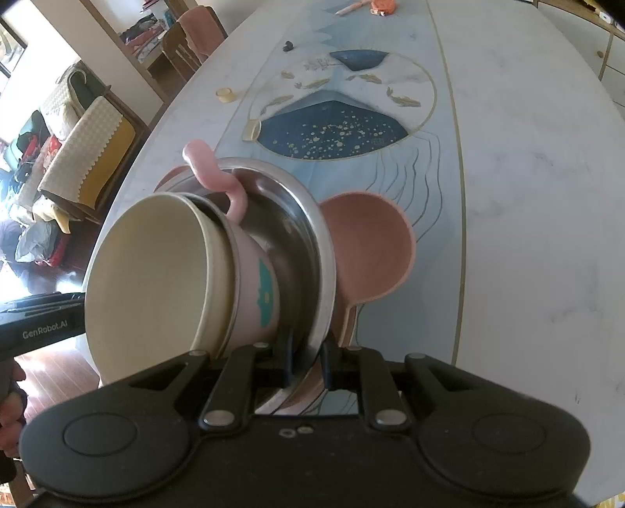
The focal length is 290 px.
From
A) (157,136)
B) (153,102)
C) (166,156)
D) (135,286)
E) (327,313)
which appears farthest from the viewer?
(153,102)

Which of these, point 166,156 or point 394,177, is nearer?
point 394,177

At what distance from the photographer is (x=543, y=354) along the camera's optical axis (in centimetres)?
16.0

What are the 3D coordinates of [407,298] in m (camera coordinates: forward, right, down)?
(0.211, 0.076, 0.024)

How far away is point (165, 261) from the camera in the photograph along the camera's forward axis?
0.501 ft

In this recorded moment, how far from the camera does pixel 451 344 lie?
18.9 centimetres

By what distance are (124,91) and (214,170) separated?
2.165m

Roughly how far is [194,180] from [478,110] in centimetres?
30.3

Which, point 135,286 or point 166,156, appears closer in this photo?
point 135,286

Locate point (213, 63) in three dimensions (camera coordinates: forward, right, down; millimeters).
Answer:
(473, -195, -420)

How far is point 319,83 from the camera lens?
338 mm

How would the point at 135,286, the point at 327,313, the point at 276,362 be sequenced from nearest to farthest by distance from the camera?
the point at 276,362 < the point at 327,313 < the point at 135,286

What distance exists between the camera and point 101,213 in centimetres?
151.8

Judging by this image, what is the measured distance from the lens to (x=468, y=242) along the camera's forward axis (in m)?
0.211

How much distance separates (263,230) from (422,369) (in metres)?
0.120

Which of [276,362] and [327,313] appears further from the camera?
[327,313]

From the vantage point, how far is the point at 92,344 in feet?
0.423

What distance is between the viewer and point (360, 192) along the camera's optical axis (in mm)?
177

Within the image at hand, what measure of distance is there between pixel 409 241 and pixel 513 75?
0.347 metres

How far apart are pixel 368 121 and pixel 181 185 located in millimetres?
216

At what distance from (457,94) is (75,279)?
2214 mm

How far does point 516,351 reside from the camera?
16.9 cm

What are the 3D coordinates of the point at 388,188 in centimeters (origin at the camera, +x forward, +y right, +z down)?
(24.9, 7.3, -7.0)
